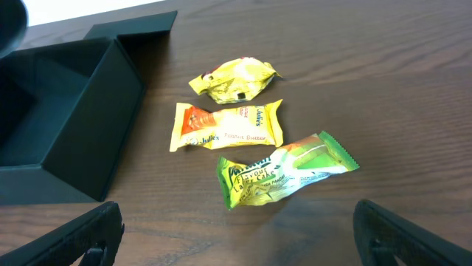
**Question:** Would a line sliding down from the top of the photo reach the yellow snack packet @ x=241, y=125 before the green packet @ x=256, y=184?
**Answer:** Yes

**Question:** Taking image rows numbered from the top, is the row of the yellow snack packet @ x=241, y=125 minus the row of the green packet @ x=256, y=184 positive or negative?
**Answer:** Negative

